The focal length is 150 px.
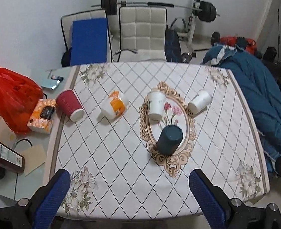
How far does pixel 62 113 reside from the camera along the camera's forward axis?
1.859ft

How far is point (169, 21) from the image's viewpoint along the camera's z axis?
2044 millimetres

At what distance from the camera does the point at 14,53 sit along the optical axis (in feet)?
1.763

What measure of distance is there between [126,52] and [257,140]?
1200 millimetres

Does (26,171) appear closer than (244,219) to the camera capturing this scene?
No

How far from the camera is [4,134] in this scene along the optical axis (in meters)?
0.409

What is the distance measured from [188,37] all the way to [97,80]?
2.032m

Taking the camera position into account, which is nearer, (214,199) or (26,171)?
(214,199)

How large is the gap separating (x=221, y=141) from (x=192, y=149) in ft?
0.445

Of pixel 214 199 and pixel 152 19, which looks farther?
pixel 152 19

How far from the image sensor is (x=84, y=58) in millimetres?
1083

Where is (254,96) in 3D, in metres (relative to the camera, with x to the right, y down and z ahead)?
(1.086, -0.193, 1.148)

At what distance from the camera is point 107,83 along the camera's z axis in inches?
25.90

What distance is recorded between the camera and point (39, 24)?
0.707 meters

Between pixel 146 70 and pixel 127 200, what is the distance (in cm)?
56.2

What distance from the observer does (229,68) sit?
4.786ft

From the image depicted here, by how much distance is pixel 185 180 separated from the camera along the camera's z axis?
1.464ft

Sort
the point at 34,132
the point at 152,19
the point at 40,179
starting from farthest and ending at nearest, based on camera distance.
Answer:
the point at 152,19 > the point at 34,132 > the point at 40,179

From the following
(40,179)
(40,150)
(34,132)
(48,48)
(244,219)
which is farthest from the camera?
(48,48)

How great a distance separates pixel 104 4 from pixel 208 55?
55.00 inches

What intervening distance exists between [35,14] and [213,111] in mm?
1134

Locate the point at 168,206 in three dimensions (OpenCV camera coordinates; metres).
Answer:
(0.091, 0.276, 0.400)

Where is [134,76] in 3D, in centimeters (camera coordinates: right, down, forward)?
(-2.3, -17.3, 68.7)
